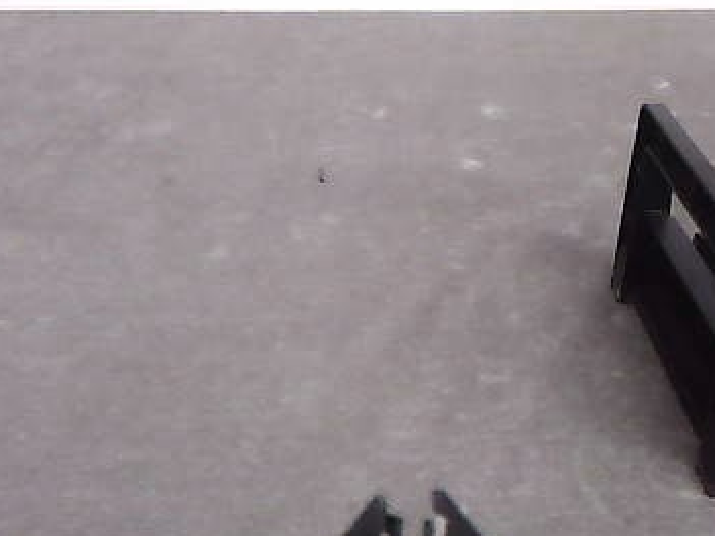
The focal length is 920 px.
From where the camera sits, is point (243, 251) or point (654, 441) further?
point (243, 251)

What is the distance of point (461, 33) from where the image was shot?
659 mm

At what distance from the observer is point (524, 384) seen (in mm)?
324

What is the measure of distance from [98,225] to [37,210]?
0.035 metres

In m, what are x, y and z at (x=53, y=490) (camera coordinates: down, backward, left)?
(0.068, -0.288, 0.093)

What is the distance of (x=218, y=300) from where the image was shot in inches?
14.77

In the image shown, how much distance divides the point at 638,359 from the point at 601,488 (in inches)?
2.79

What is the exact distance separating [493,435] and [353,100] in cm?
30.1

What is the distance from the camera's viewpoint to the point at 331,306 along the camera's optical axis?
0.370 metres

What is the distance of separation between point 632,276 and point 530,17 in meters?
0.381

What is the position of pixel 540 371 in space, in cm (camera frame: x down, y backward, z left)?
(3.8, -33.0, -6.6)

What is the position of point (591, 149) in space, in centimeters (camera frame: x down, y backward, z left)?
(-6.3, -49.0, -12.5)

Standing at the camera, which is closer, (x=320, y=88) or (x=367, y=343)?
(x=367, y=343)

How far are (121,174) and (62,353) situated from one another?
0.500 ft

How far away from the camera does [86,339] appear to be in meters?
0.355

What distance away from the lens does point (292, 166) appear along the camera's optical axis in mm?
481

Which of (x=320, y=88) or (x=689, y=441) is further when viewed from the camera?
(x=320, y=88)

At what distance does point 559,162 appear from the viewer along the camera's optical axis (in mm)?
479

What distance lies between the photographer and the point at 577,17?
683 mm

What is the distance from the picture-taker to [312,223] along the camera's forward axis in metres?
0.428

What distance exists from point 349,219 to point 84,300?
123 mm

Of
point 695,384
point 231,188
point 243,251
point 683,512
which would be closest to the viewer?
point 683,512

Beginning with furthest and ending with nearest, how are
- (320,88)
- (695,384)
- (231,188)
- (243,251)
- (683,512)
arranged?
(320,88), (231,188), (243,251), (695,384), (683,512)
